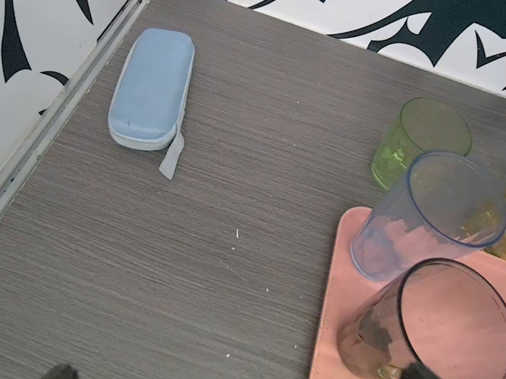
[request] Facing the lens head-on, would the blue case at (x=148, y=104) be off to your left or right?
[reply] Right
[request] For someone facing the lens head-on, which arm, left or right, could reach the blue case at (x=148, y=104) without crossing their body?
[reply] Right
